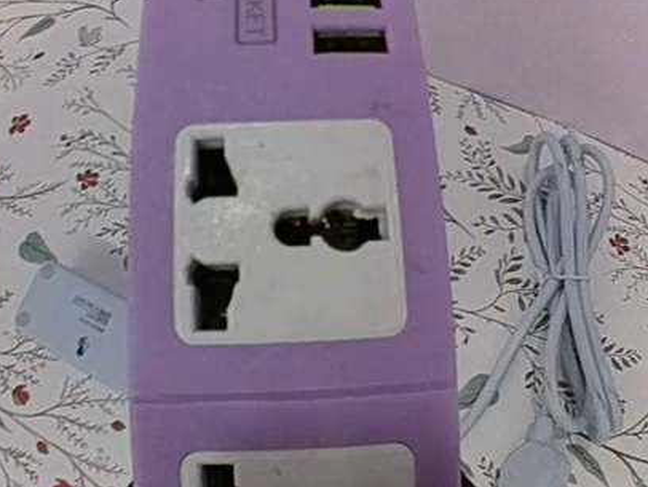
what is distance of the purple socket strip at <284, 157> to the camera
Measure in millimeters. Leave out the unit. 80
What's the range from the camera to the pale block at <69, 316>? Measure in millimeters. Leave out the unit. 246
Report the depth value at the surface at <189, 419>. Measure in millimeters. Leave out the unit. 73
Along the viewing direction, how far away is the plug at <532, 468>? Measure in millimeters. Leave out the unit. 261
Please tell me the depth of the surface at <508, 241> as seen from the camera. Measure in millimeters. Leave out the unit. 313
